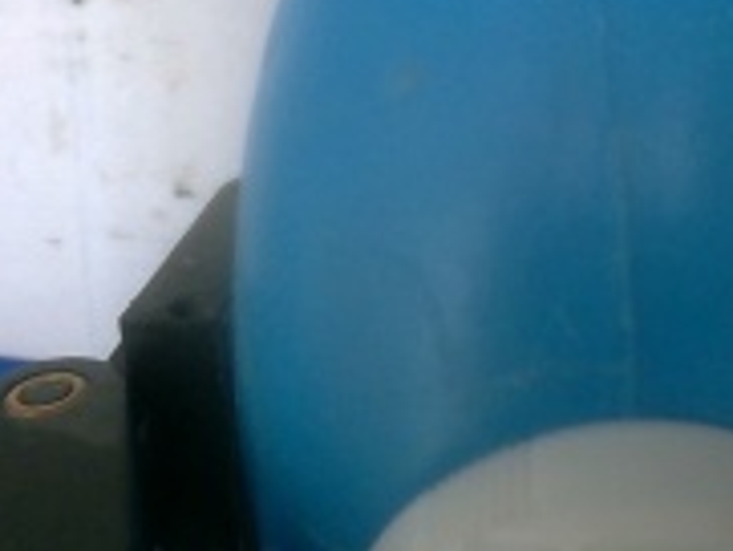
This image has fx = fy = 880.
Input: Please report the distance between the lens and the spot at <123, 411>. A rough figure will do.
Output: 77 millimeters.
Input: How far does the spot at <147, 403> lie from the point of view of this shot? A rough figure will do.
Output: 84 millimeters.
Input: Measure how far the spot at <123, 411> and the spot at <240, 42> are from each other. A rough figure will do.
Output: 248 millimeters.
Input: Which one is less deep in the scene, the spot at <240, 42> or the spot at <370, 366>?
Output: The spot at <370, 366>.
